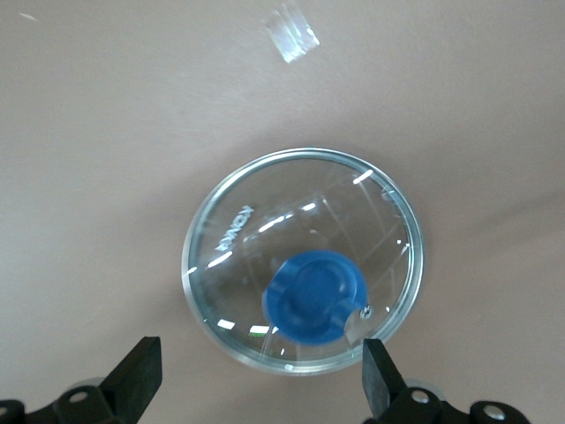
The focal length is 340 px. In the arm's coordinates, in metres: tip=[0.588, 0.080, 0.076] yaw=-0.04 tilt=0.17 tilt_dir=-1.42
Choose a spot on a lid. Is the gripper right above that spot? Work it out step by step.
Lid: at (267, 293)
Going straight down, the gripper lands at: (265, 300)
Offset right in the image ≈ 0.001 m
Offset up in the image ≈ 0.004 m
Image right, in the arm's axes = (cos(yaw), sin(yaw)) = (cos(-0.04), sin(-0.04)) = (0.999, -0.040)
Image up, in the arm's axes = (-sin(yaw), cos(yaw)) = (0.040, 0.999)
Move = offset right × image right + offset up × image up = 0.001 × (0.999, -0.040) + 0.004 × (0.040, 0.999) = (0.001, 0.004) m
New position = tip + move = (0.588, 0.080) + (0.001, 0.004) = (0.589, 0.084) m
Length of the move = √(0.001² + 0.004²) = 0.004 m
Lined up (within 0.02 m)? 0.004 < 0.02, so yes
